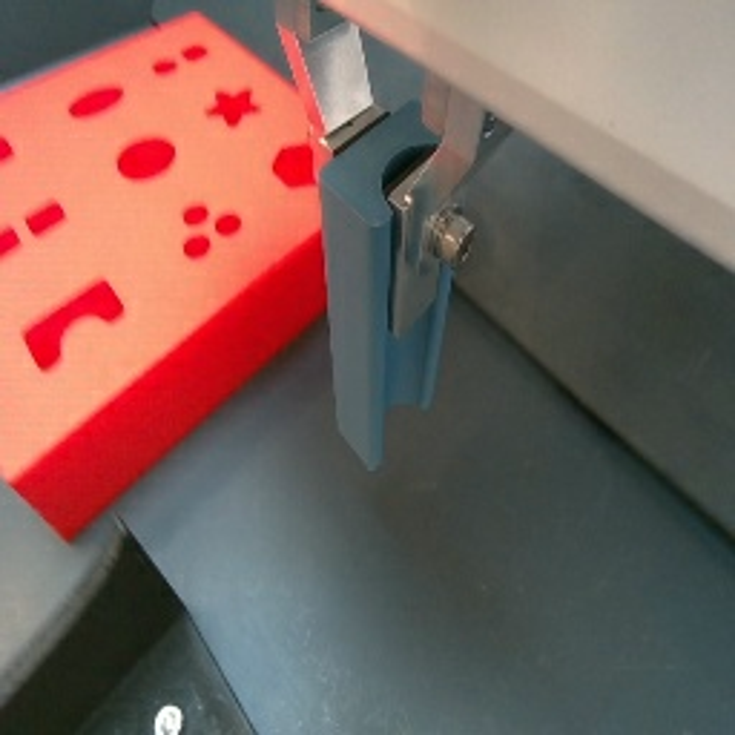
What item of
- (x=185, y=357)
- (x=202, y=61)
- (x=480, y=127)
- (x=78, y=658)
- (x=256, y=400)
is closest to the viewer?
(x=480, y=127)

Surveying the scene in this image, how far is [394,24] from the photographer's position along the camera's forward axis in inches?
3.28

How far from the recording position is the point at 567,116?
0.220ft

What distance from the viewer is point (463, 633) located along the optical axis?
0.20 metres

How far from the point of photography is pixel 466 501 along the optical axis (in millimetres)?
230

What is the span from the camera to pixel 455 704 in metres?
0.19

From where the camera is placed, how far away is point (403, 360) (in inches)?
6.96

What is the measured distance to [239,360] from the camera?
0.25 m

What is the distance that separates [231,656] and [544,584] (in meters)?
0.15

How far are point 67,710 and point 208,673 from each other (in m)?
0.05

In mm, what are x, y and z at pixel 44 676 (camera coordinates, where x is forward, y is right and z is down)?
(144, -102, 75)

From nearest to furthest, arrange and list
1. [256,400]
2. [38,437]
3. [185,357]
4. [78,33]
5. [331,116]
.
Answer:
[331,116] → [38,437] → [185,357] → [256,400] → [78,33]

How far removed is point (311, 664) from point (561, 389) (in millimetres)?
179

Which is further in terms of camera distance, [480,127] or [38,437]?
[38,437]

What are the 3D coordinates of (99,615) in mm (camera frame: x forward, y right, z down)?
(151, -88, 63)

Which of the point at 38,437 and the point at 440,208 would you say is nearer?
the point at 440,208

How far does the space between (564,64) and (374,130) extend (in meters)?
0.07

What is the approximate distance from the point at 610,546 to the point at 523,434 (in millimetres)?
58

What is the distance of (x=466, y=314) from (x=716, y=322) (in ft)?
0.42

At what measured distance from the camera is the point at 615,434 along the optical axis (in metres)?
0.24

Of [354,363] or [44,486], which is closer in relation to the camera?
[354,363]

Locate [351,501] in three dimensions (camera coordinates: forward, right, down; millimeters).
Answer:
(229, -4, 51)

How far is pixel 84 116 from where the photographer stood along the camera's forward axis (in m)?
0.29
